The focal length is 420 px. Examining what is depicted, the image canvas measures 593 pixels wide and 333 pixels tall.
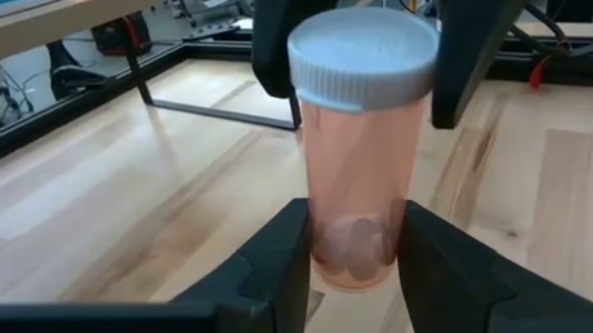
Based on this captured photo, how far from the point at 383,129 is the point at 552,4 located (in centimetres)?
80.8

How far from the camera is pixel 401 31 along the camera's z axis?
0.071 metres

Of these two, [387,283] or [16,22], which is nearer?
[16,22]

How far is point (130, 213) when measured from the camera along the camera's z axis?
30.1 cm

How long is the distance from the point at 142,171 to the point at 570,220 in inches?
12.02

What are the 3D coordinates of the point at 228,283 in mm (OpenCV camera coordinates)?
(-10, 18, 65)

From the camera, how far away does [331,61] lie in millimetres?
65

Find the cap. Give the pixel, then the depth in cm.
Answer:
(362, 56), 6.6 cm

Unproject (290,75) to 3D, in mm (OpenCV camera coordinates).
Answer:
(-1, -17, 77)

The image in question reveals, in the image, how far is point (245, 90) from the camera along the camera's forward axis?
45.3 centimetres

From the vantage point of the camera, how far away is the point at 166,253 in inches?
10.29

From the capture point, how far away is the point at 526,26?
0.482 metres

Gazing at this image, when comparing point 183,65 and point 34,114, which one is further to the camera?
point 183,65

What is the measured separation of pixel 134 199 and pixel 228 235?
0.094 meters

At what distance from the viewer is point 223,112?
41.2 centimetres

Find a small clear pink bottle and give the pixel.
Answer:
[352, 187]

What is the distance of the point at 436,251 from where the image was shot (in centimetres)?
7.6

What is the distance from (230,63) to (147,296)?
36.1 centimetres

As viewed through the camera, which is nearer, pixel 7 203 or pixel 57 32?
pixel 57 32
